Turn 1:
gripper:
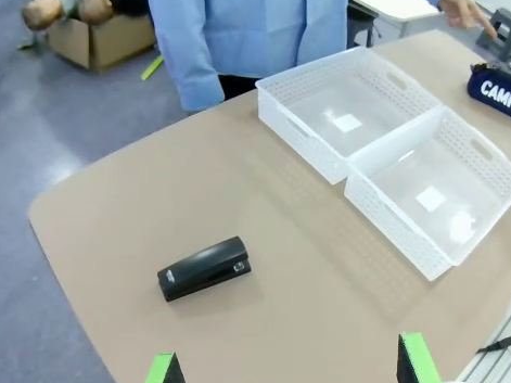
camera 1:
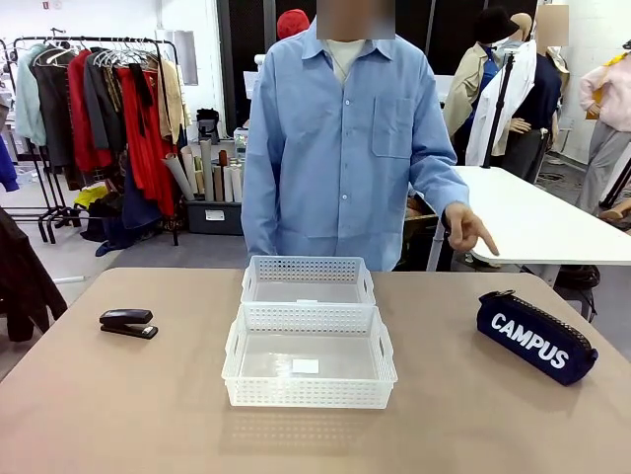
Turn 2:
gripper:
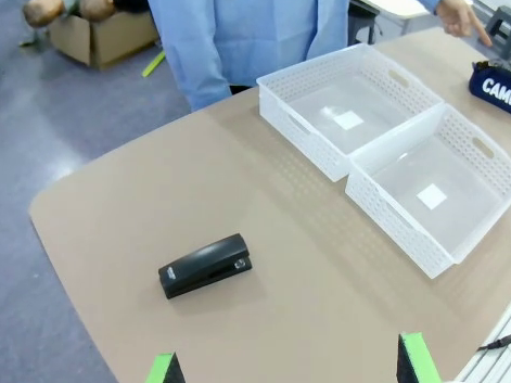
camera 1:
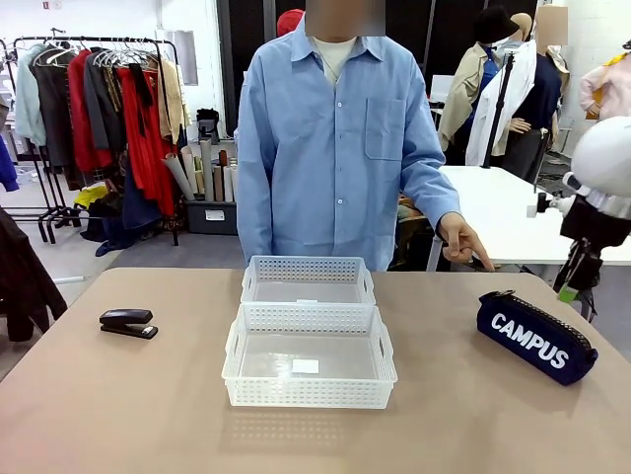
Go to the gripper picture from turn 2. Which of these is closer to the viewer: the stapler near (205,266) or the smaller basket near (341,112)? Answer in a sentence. I'd say the stapler.
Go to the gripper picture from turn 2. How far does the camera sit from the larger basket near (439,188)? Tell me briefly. 25.1 inches or so.
